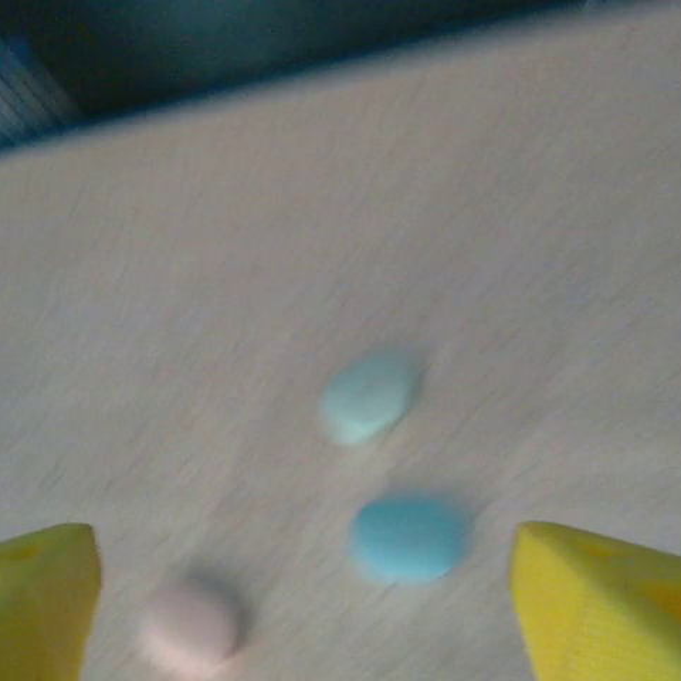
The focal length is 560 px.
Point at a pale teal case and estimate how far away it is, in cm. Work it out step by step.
Pixel: (369, 397)
Opposite edges: (354, 363), (386, 428)
Size in pixels = √((386 - 354)² + (428 - 363)²) = 72 px
Real size ≈ 4.3 cm
Distance from the camera = focal length · real size / size in pixels = 560 · 4.3 / 72 = 33.4 cm
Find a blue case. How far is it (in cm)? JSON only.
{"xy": [409, 536], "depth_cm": 28.5}
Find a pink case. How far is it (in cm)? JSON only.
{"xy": [186, 624], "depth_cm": 33.0}
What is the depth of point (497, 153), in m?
0.40
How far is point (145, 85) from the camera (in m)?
0.54
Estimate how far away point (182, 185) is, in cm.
49.3
